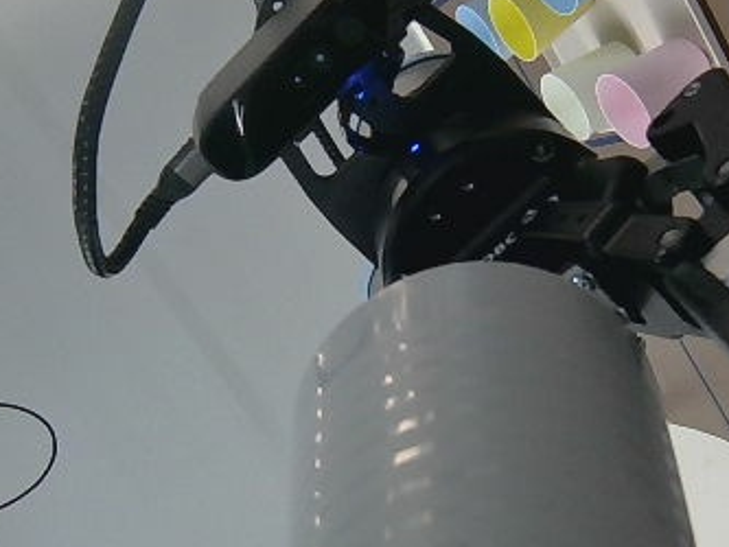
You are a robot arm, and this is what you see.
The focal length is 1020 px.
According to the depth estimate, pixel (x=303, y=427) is 7 inches from the camera.
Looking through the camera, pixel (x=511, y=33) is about 41 inches away.
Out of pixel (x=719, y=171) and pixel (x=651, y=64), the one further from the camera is pixel (x=651, y=64).
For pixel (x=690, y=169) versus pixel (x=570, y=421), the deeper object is pixel (x=690, y=169).
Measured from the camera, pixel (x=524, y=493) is 5 inches away.
